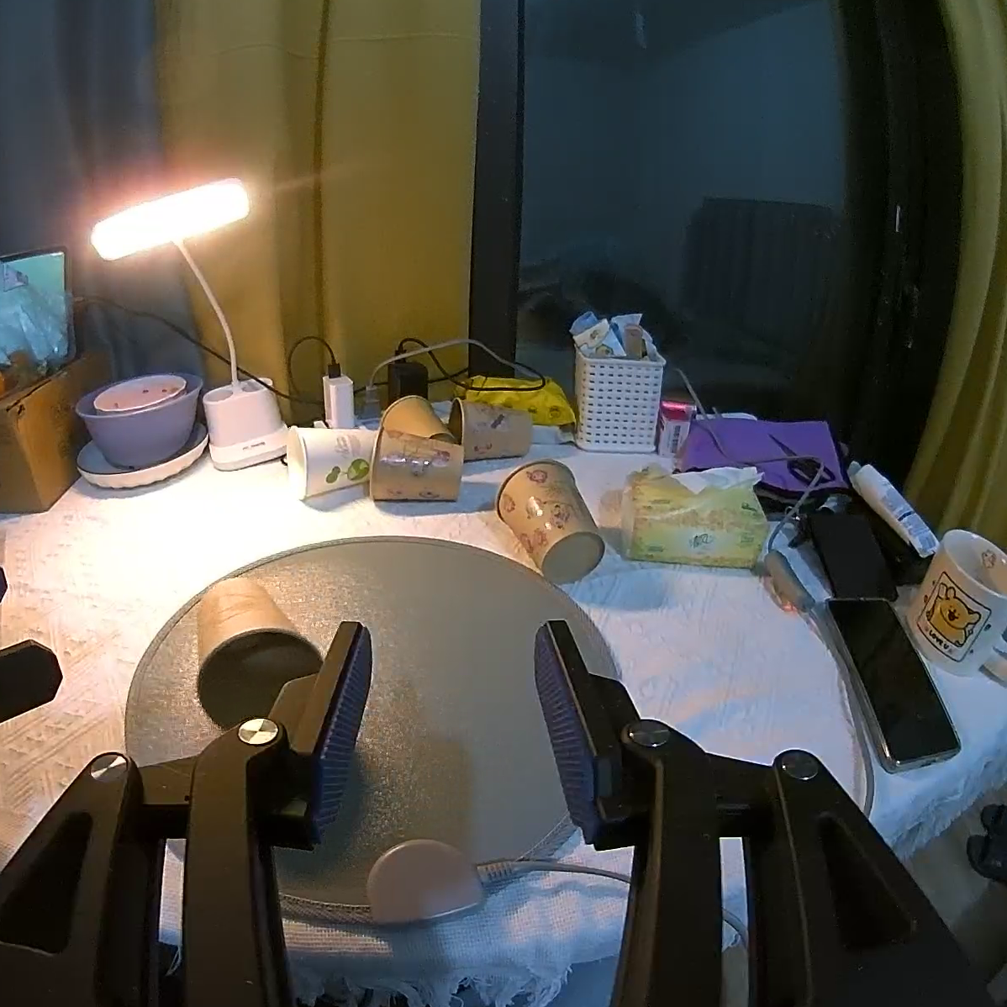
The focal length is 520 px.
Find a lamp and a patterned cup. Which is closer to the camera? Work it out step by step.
Lamp: pixel (246, 429), depth: about 59.3 cm
Patterned cup: pixel (540, 504), depth: about 39.1 cm
Compare the depths: 39.1 < 59.3
Answer: patterned cup
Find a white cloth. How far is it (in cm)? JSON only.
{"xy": [709, 656], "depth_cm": 31.6}
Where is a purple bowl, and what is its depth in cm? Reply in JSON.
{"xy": [148, 436], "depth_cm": 50.7}
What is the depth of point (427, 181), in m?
0.503
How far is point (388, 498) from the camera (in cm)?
49.4
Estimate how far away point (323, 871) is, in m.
0.193
